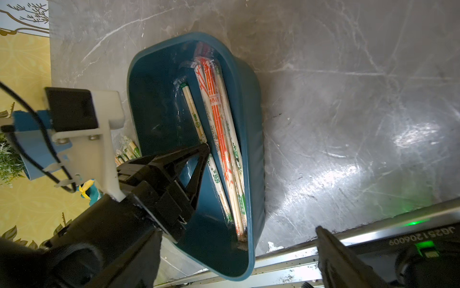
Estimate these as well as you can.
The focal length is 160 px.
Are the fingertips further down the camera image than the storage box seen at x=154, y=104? yes
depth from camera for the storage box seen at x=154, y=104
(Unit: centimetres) 21.1
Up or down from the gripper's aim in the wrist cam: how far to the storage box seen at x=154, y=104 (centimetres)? up by 3.7
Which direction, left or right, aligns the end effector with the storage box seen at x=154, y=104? left
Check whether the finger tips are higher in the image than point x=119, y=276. yes
